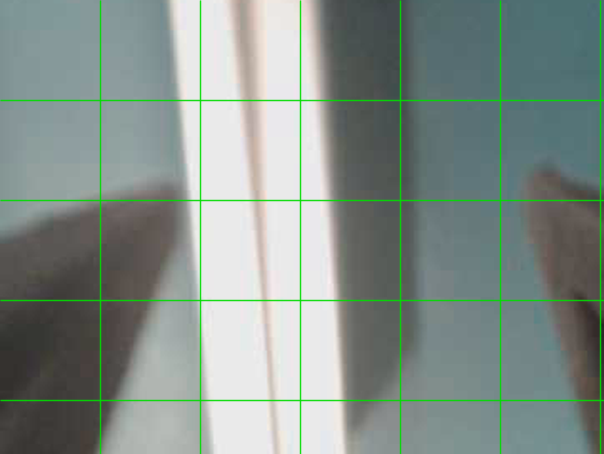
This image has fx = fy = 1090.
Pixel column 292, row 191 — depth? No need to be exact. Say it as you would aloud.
Twenty-five centimetres.

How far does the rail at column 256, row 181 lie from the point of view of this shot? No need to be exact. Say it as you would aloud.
Twenty-five centimetres.

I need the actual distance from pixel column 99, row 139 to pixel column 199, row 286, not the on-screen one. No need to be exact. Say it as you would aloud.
Five centimetres.

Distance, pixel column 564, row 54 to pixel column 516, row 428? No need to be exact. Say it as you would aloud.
Eleven centimetres.

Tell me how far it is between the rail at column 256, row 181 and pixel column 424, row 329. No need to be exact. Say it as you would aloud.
Eight centimetres.

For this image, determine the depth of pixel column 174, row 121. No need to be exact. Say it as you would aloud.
Twenty-nine centimetres.

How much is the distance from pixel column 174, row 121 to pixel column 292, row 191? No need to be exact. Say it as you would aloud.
Five centimetres.

